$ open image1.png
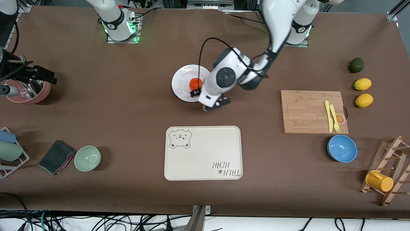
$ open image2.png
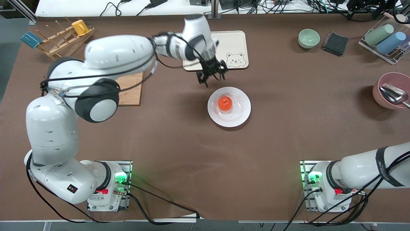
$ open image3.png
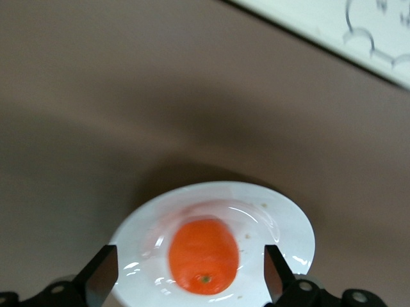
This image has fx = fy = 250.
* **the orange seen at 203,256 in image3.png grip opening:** 7.4 cm
